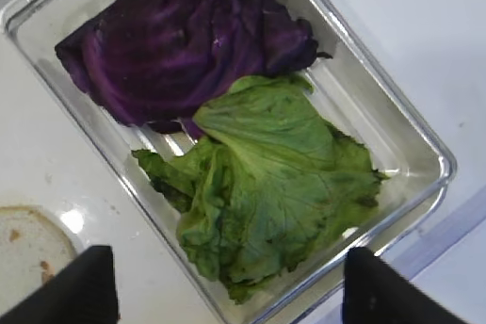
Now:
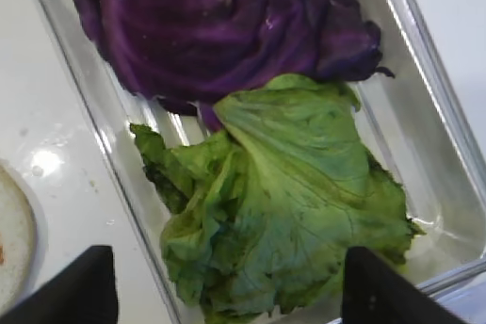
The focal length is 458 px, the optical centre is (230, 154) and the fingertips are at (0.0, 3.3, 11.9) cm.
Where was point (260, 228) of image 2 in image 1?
[252, 205]
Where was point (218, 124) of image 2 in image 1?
[200, 131]
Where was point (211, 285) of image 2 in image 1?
[226, 263]
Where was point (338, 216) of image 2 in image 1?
[314, 180]
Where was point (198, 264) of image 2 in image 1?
[210, 245]
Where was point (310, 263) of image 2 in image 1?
[300, 224]
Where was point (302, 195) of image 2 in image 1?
[281, 170]
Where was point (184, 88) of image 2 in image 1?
[165, 110]
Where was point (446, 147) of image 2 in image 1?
[391, 105]
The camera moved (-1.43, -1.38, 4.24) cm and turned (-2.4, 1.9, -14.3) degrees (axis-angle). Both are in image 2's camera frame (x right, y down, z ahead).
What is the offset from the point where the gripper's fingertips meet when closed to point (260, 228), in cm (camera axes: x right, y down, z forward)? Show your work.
In image 1: (252, 205)
Lens distortion: small
Without the rotation = (252, 205) rotated by (2.4, -1.9, 14.3) degrees = (226, 188)
Parallax in y = 188 - 228 = -40 px
Pixels from centre = 188 - 154 = 34 px
Depth = (focal length · move down - pixels from centre · move ahead) / parallax = (458 · (-1.38) - 34 · 4.24) / (-40) = (-632.04 - 144.16) / (-40) = -776.2 / (-40) = 19.4 cm
Right of the camera = (x - centre x) · depth / focal length = (260 - 230) · 19.4 / 458 = 1.3 cm
Down from the camera = (y - centre y) · depth / focal length = (228 - 154) · 19.4 / 458 = 3.1 cm
From the fingertips = (right, down, depth) - fingertips = (1.3, 3.1, 19.4) - (0.0, 3.3, 11.9) = (1.3, -0.2, 7.5) cm
If I closed now, would that point be between the fingertips? no
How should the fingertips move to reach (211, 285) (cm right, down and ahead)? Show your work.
In image 1: (226, 263)
Lens distortion: small
Without the rotation = (226, 263) rotated by (2.4, -1.9, 14.3) degrees = (187, 237)
Parallax in y = 237 - 285 = -48 px
Pixels from centre = 237 - 154 = 83 px
Depth = (focal length · move down - pixels from centre · move ahead) / parallax = (458 · (-1.38) - 83 · 4.24) / (-48) = (-632.04 - 351.92) / (-48) = -983.96 / (-48) = 20.5 cm
Right of the camera = (x - centre x) · depth / focal length = (211 - 230) · 20.5 / 458 = -0.9 cm
Down from the camera = (y - centre y) · depth / focal length = (285 - 154) · 20.5 / 458 = 5.9 cm
From the fingertips = (right, down, depth) - fingertips = (-0.9, 5.9, 20.5) - (0.0, 3.3, 11.9) = (-0.9, 2.6, 8.6) cm
If I closed now, would that point be between the fingertips? no
